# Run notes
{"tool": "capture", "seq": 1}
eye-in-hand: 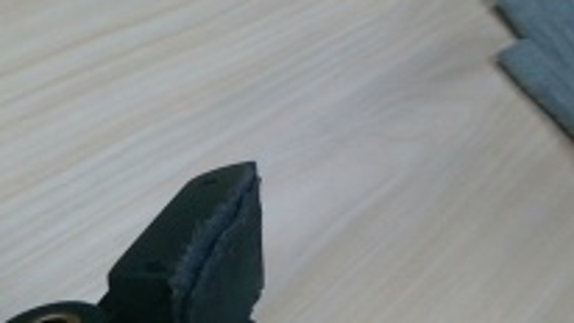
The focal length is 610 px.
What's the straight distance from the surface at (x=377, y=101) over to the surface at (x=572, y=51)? Roughly 0.128 m.
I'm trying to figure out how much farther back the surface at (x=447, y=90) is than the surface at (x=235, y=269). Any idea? Roughly 0.228 m farther from the camera.
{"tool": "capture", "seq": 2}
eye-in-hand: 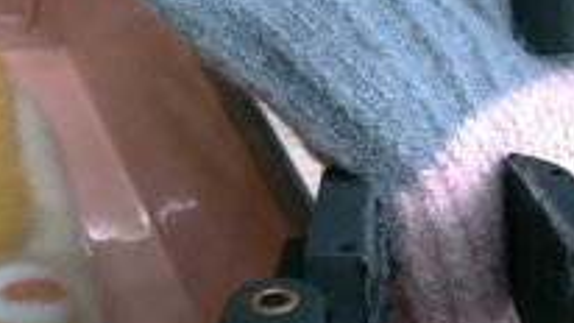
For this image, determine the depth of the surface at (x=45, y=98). It's about 0.262 m away.
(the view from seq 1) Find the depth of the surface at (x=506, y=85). I'd say 0.326 m.
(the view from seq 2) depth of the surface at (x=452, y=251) Close to 0.110 m.
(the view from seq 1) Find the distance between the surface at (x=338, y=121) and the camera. Roughly 0.297 m from the viewpoint.
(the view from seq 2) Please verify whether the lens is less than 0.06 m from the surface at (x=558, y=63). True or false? False.
